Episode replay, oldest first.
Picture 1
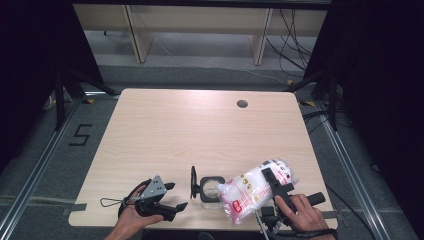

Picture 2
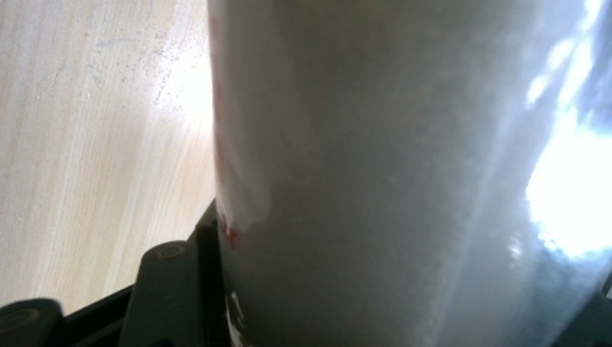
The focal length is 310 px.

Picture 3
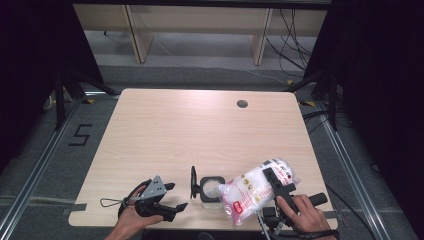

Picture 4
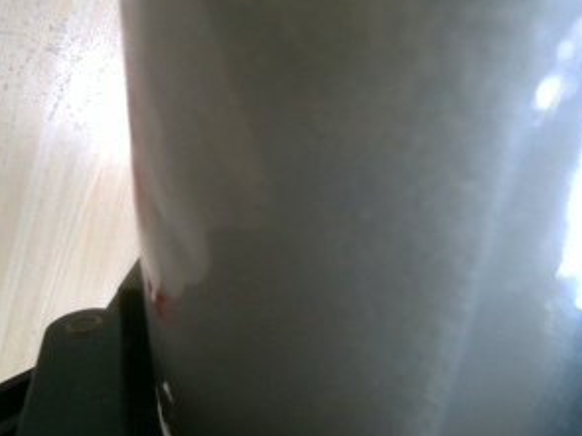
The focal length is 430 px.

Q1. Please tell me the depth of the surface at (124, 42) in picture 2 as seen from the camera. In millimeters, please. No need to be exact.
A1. I'd estimate 179 mm.

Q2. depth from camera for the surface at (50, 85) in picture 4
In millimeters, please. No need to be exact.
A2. Estimated at 209 mm.

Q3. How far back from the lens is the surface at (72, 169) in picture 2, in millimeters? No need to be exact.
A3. About 172 mm.

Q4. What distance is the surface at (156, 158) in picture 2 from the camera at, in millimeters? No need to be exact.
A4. About 239 mm.

